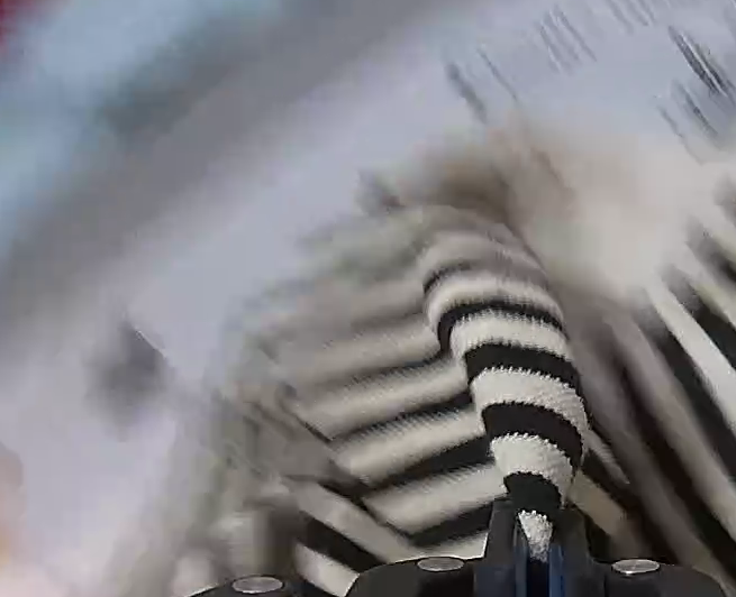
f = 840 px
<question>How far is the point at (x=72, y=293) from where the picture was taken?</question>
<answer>56.3 centimeters.</answer>
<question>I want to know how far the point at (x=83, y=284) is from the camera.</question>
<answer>55.5 centimeters.</answer>
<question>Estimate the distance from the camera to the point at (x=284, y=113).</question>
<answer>47.8 centimeters.</answer>
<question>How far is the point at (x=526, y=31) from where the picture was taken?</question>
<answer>36.9 centimeters.</answer>
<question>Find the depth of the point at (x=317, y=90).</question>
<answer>46.7 centimeters.</answer>
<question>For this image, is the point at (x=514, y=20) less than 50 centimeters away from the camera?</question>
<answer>Yes.</answer>
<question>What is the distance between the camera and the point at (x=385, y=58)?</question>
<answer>43.8 centimeters.</answer>
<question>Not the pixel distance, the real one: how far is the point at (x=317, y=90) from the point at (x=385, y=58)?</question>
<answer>4.9 centimeters.</answer>
